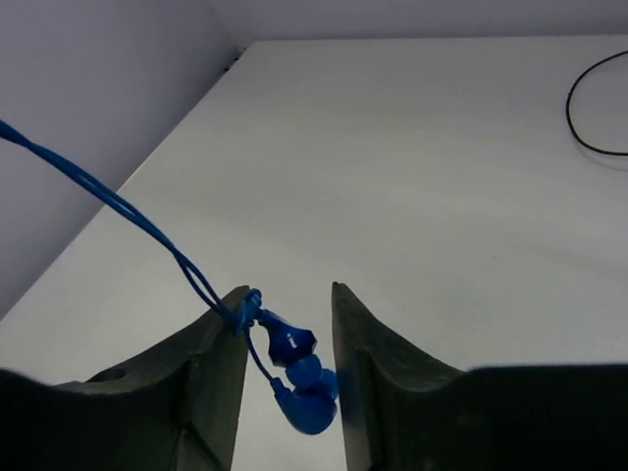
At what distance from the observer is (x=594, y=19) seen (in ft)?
1.39

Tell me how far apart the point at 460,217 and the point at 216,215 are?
0.28m

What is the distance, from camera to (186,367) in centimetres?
7.9

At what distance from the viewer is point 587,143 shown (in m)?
0.36

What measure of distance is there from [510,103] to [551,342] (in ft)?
0.81

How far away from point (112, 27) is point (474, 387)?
0.78m

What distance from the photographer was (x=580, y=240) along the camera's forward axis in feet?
1.02

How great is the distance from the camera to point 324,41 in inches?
25.95

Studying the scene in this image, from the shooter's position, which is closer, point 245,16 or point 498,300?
point 498,300

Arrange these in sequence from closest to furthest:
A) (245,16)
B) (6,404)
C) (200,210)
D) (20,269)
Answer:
(6,404) → (200,210) → (20,269) → (245,16)

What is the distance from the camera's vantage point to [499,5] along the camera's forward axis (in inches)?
18.27

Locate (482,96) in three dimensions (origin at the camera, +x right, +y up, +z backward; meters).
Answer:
(0.174, 0.144, -0.443)

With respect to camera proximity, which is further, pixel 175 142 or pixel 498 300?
pixel 175 142

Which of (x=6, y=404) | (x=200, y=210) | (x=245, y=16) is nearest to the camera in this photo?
(x=6, y=404)

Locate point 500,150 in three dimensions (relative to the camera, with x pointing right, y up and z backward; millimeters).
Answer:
(171, 78, -392)

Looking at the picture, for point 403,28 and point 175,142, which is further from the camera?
point 175,142

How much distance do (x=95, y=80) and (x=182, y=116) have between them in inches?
6.31

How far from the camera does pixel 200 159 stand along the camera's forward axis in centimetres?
60.4

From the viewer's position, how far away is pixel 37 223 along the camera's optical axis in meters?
0.65

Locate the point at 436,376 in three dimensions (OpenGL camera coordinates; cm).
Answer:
(2.1, -2.4, -7.1)

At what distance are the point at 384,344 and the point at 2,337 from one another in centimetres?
64.1

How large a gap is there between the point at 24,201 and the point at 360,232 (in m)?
0.53

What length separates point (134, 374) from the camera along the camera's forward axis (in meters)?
0.07
